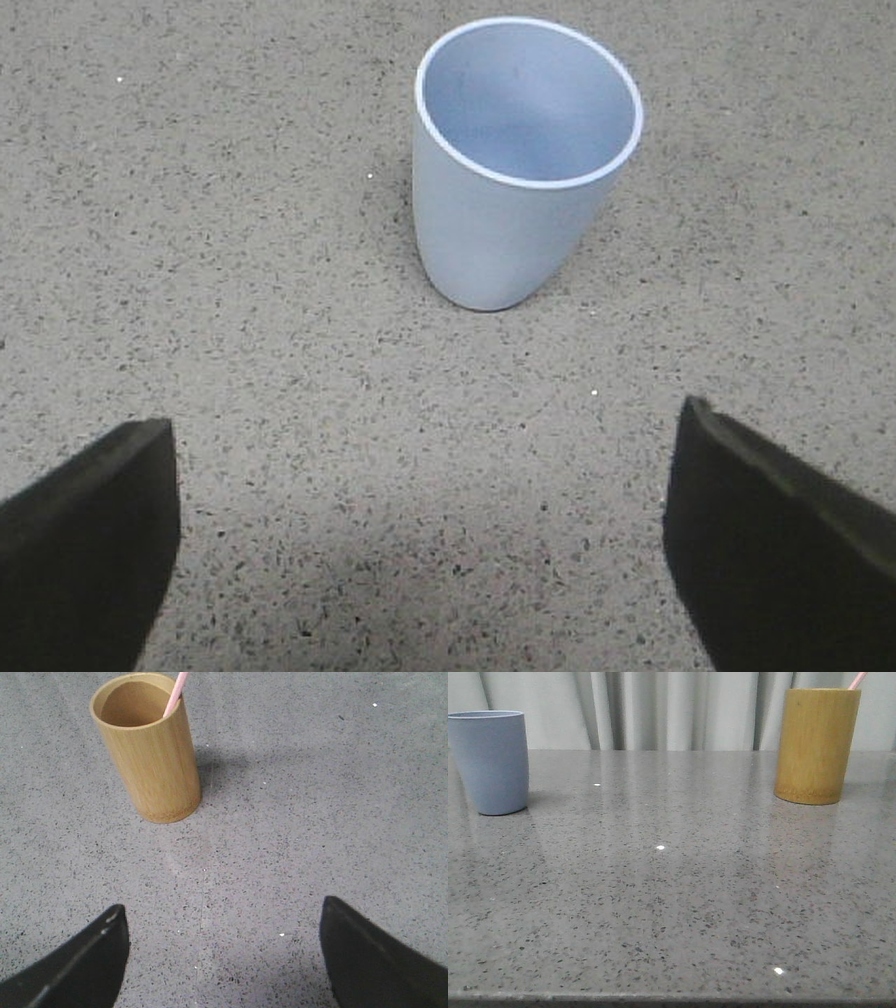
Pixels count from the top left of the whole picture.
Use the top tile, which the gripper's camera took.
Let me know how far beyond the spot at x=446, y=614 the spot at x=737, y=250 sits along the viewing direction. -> 4 in
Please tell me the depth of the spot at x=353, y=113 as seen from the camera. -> 15 in
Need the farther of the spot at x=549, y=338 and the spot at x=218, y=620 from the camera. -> The spot at x=549, y=338
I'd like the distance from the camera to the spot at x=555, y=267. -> 12 in
